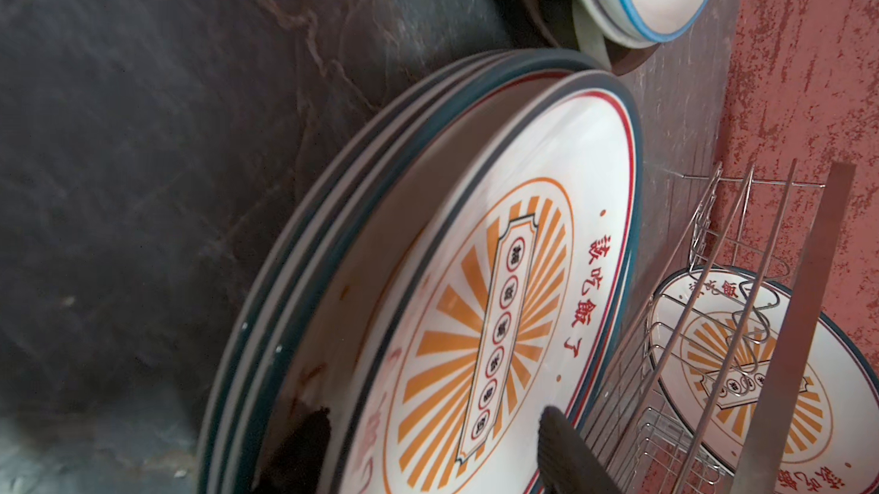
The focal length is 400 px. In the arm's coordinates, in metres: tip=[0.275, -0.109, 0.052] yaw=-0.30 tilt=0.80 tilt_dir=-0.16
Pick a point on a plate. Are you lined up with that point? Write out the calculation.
Plate: pixel (840, 455)
Where the gripper would land, going straight down: (392, 400)
Gap right in the image: about 0.311 m
Gap up in the image: about -0.186 m
Image right, in the arm's axes = (cos(yaw), sin(yaw)) = (cos(-0.30), sin(-0.30)) = (0.955, -0.296)
Image up, in the arm's axes = (-sin(yaw), cos(yaw)) = (0.296, 0.955)
Move = gap right * image right + gap up * image up = 0.311 * (0.955, -0.296) + (-0.186) * (0.296, 0.955) = (0.242, -0.270) m
New position = tip + move = (0.275, -0.109) + (0.242, -0.270) = (0.517, -0.379) m
Length of the move = sqrt(0.242^2 + (-0.270)^2) = 0.363 m
Lined up (within 0.02 m)? 0.363 >= 0.02, so no
